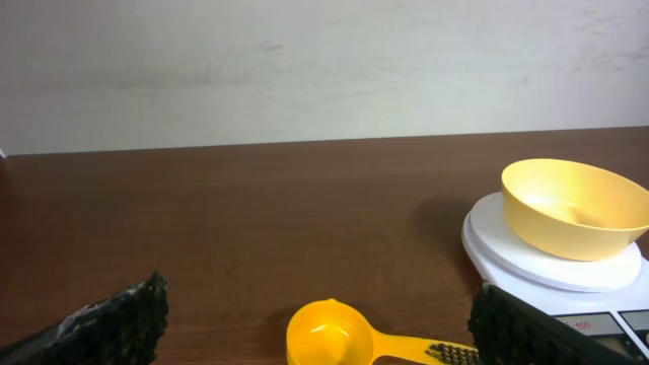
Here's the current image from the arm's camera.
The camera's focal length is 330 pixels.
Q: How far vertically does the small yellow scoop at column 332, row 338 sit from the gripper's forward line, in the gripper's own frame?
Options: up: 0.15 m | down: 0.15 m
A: down: 0.15 m
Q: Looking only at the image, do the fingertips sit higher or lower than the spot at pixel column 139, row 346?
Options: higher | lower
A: higher
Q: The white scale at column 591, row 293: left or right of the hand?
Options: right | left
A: right
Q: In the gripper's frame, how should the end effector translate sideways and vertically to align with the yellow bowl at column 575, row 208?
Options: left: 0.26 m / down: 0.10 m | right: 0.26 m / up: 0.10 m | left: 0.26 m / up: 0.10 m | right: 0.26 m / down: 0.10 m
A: right: 0.26 m / down: 0.10 m
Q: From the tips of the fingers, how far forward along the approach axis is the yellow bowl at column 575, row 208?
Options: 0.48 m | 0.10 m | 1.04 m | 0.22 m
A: 0.22 m
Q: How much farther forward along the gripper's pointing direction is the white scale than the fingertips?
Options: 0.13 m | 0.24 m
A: 0.13 m
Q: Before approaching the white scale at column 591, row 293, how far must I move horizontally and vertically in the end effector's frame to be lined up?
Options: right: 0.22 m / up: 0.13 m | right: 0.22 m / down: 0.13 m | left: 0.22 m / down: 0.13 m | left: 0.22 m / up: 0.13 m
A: right: 0.22 m / down: 0.13 m
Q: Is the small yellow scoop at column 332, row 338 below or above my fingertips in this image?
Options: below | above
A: below
